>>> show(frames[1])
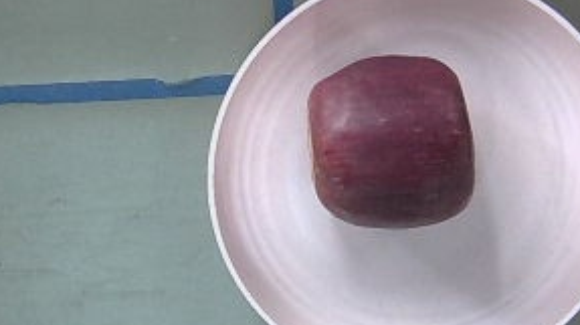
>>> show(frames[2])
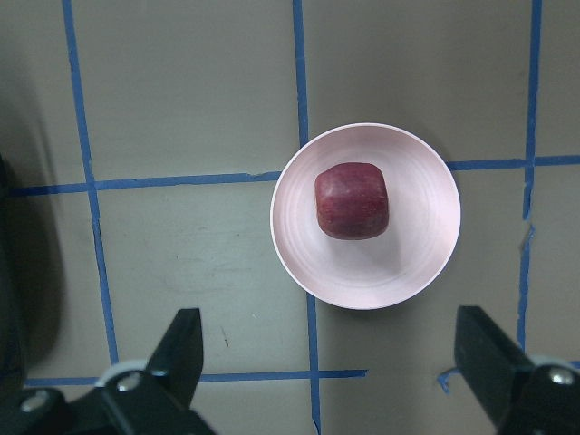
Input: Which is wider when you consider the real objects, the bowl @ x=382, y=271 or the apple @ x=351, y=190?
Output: The bowl
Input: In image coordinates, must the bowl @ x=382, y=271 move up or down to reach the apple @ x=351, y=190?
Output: Up
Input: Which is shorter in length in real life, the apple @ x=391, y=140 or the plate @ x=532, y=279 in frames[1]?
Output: The apple
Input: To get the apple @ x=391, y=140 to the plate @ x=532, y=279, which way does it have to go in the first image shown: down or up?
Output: Down
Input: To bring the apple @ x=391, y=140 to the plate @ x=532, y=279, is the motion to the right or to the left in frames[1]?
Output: Right
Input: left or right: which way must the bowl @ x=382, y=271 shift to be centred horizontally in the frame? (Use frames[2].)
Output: Left
